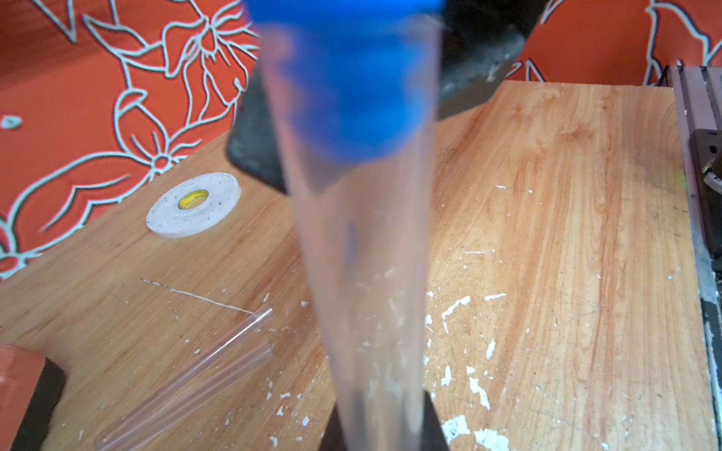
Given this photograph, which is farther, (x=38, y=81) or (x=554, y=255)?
(x=38, y=81)

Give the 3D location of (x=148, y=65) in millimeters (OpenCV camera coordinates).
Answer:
(-346, -246, 557)

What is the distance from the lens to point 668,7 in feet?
1.44

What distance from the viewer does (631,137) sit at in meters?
0.38

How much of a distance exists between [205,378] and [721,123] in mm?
645

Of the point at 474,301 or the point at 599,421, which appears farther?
the point at 474,301

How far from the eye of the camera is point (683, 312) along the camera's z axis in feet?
0.72

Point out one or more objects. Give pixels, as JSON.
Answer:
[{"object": "clear test tube", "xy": [366, 274]}, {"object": "blue stopper", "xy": [349, 81]}]

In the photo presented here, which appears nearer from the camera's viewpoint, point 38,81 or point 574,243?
point 574,243

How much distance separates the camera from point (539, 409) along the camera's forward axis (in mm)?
203

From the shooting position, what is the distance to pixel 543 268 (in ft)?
0.91

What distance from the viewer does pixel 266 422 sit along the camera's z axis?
24.2 centimetres

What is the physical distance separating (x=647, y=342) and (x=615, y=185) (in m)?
0.18

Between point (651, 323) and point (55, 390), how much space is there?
19.51 inches

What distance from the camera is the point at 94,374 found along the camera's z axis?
1.018 ft

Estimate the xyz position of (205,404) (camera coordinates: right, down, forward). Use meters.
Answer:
(-0.123, 0.135, 0.264)

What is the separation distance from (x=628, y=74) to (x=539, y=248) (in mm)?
458

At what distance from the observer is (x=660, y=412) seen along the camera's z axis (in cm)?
18.4
